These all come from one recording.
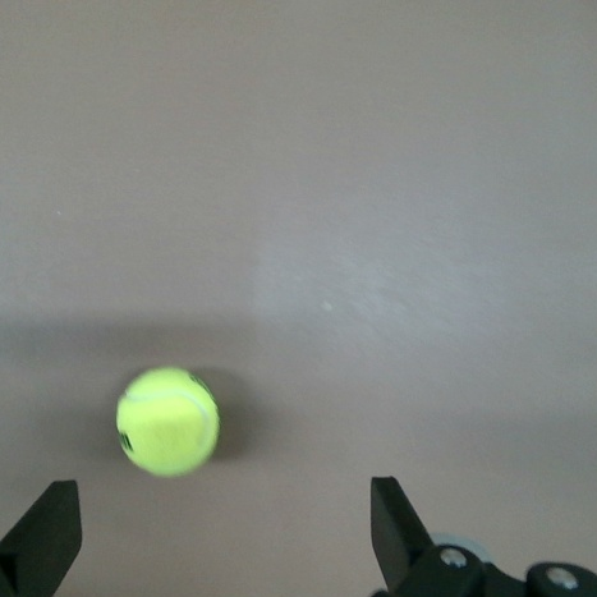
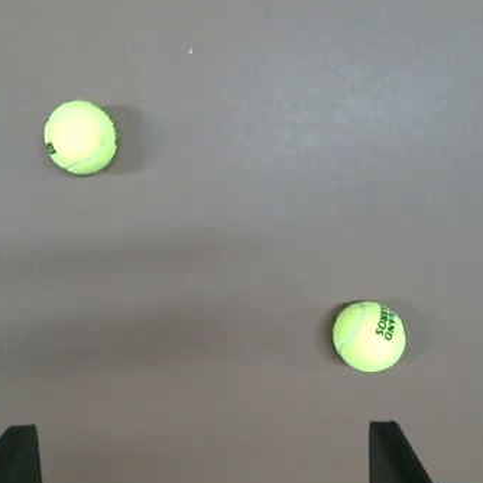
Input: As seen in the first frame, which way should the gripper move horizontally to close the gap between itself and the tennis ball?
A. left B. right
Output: A
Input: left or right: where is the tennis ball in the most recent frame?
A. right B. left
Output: B
